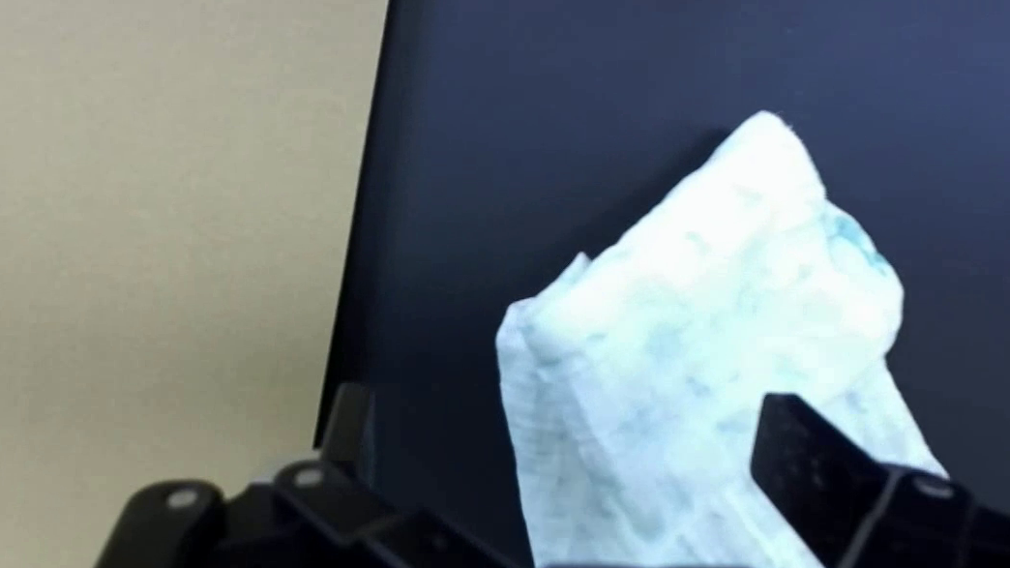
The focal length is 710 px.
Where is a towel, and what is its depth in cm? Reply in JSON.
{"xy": [734, 306], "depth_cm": 22.1}
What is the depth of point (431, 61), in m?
0.238
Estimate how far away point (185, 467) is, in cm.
28.0
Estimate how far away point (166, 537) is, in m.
0.098
